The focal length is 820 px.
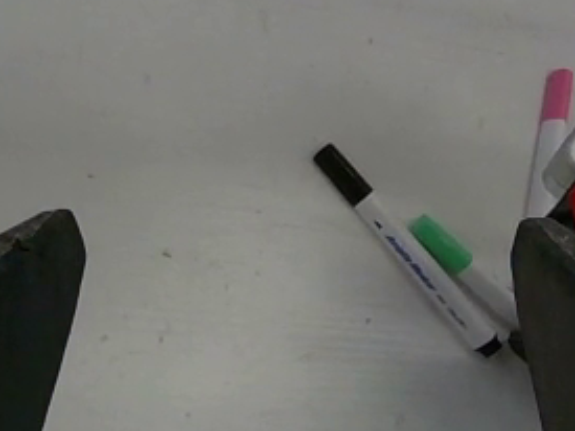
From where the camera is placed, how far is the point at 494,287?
0.388m

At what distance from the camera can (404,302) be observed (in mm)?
381

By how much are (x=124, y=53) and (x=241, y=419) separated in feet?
0.560

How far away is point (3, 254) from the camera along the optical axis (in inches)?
4.75

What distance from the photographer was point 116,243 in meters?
0.358

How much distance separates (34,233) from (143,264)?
0.229 meters

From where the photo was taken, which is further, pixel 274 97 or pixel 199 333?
pixel 274 97

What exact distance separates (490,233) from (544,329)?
27.3cm

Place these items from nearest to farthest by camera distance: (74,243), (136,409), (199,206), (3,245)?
(3,245) < (74,243) < (136,409) < (199,206)

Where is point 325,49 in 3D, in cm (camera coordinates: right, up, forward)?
(1.9, 8.2, 39.9)

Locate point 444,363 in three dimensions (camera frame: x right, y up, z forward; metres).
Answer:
(0.072, -0.067, 0.379)

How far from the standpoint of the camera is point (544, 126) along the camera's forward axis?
1.352 feet

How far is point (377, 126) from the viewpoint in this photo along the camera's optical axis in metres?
0.397

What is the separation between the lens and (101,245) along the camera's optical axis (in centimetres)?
35.6

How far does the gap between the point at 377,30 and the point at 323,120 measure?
0.058 metres

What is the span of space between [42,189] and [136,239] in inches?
1.78

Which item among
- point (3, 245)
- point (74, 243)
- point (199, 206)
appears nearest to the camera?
point (3, 245)

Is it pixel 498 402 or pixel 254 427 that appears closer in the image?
pixel 254 427

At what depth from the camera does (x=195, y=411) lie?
1.152 ft

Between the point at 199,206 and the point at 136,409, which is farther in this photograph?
the point at 199,206

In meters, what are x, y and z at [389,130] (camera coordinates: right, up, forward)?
(0.050, 0.042, 0.398)

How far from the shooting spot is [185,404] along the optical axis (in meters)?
0.351

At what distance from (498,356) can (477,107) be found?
0.123 meters
